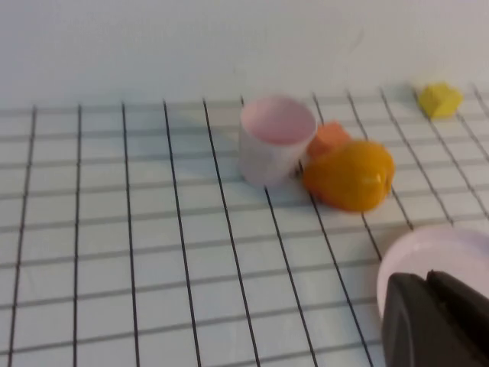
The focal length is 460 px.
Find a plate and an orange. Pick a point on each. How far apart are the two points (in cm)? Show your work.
Plate: at (454, 251), depth ≈ 46.1 cm
Orange: at (350, 179), depth ≈ 43.7 cm
Gap across the image ≈ 12.8 cm
Depth gap = 46.1 - 43.7 = 2.4 cm
Total distance = √(gap across the image² + depth gap²) = √(12.8² + 2.4²) = 13.0 cm
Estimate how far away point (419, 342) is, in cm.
8.3
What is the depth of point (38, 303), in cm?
40.4
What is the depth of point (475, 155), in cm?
57.2
